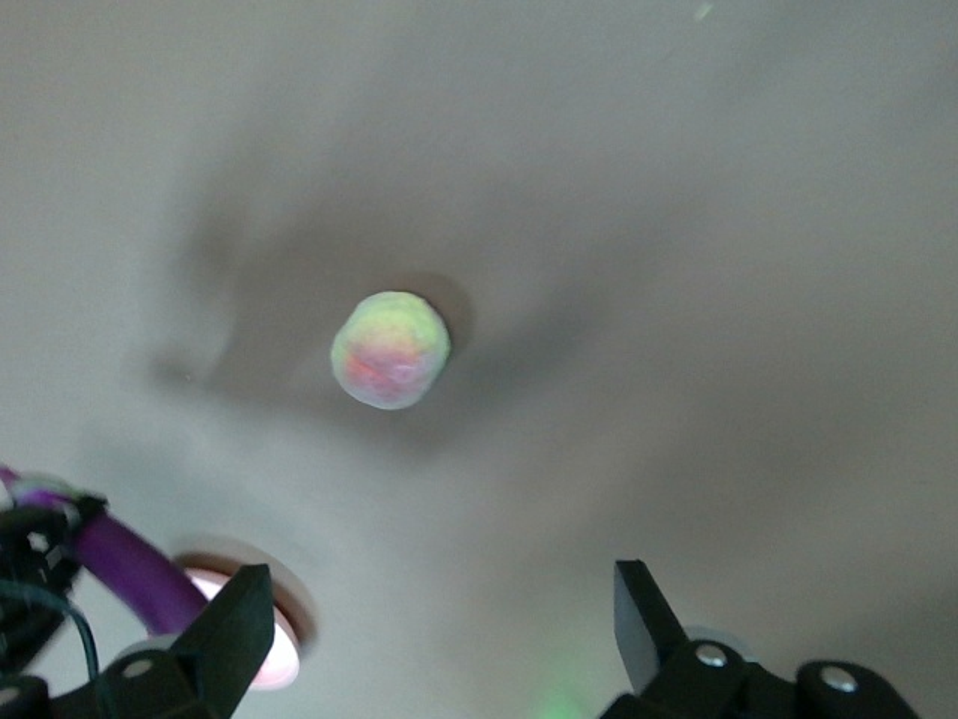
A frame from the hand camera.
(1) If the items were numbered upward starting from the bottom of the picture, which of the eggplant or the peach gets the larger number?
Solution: the peach
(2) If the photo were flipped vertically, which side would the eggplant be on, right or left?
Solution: left
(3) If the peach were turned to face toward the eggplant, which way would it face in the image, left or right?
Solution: left
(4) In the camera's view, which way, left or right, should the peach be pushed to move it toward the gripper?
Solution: right
